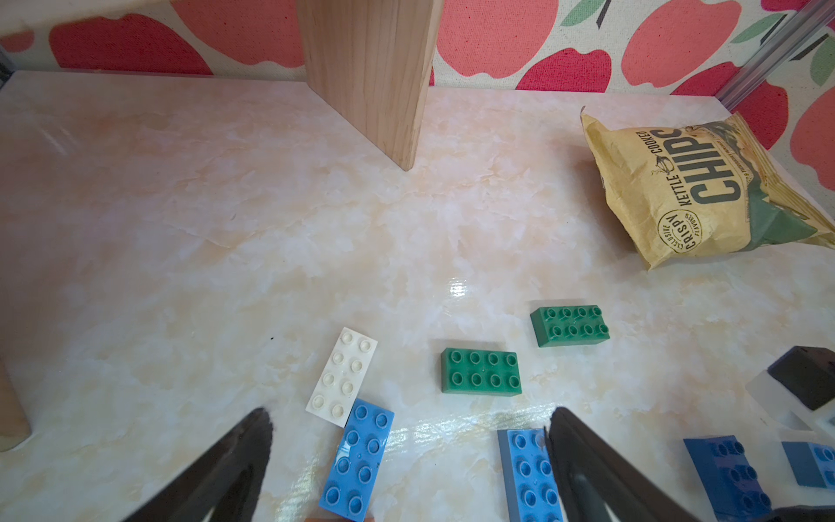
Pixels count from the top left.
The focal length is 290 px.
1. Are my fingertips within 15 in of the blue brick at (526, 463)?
Yep
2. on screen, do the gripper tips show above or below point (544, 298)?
Below
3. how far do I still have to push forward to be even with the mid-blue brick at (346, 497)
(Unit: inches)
1.7
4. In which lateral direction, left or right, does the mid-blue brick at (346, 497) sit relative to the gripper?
left
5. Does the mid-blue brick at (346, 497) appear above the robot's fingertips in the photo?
Nope
